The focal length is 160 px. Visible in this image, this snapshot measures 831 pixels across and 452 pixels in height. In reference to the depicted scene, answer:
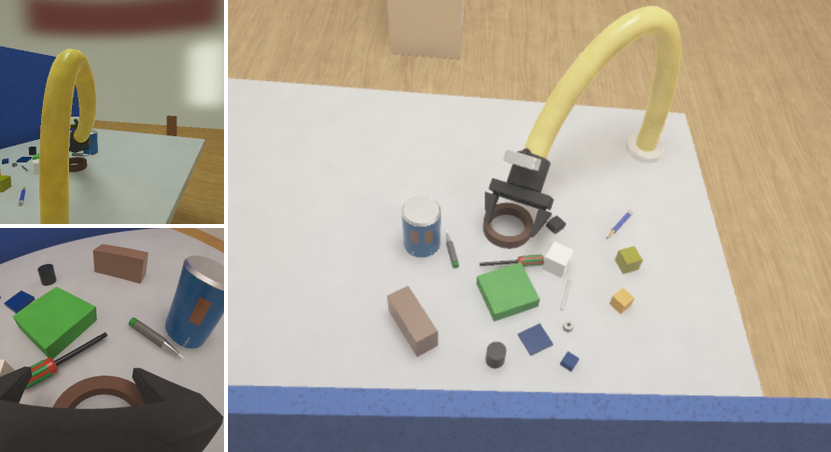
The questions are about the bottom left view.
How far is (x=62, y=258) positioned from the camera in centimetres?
37.9

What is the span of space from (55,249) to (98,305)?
1.080 feet

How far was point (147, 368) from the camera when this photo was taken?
0.640ft

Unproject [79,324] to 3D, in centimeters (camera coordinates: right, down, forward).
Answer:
(-4.4, -2.1, 20.4)

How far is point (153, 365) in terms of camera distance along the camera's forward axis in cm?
19.7

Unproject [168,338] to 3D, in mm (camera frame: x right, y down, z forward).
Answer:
(84, 0, 223)

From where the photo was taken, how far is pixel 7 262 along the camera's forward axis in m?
0.384

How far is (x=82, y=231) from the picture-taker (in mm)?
511

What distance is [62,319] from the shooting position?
7.86 inches

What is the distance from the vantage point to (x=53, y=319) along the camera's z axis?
0.653ft

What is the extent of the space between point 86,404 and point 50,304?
5.93 inches

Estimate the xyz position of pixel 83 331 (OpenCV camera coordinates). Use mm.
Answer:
(-41, -12, 223)

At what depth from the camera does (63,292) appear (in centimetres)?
23.4

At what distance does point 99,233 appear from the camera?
0.558 metres
